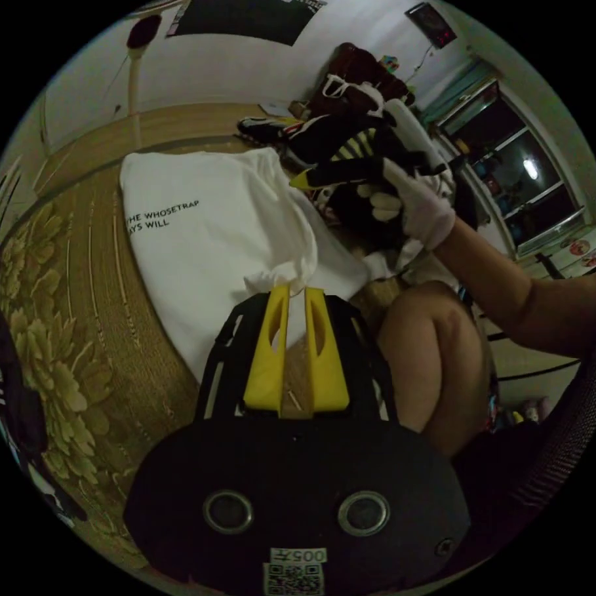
**Question:** Need the camera-distance difference: point 299,161 minus point 321,365.
1. 178 mm 2. 344 mm
**Answer:** 2.

**Question:** depth from camera for point 323,383
1. 135 mm 2. 269 mm 3. 68 mm
**Answer:** 3.

**Question:** Work out how far point 360,400 is from the camera's viewpoint.
1. 62 mm 2. 33 mm 3. 223 mm 4. 118 mm
**Answer:** 1.

